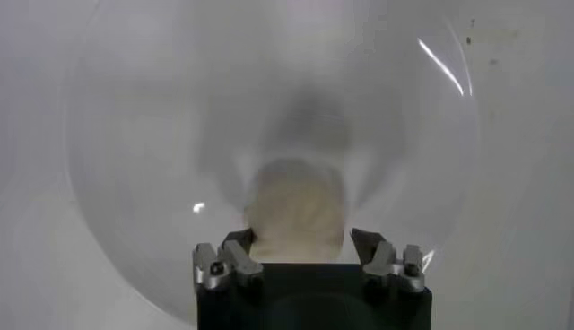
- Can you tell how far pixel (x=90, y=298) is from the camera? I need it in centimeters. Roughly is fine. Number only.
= 23
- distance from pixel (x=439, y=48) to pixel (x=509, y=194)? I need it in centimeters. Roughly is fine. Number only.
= 16
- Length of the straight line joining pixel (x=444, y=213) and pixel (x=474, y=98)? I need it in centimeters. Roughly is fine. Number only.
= 11
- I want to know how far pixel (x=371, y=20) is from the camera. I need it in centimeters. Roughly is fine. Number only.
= 24
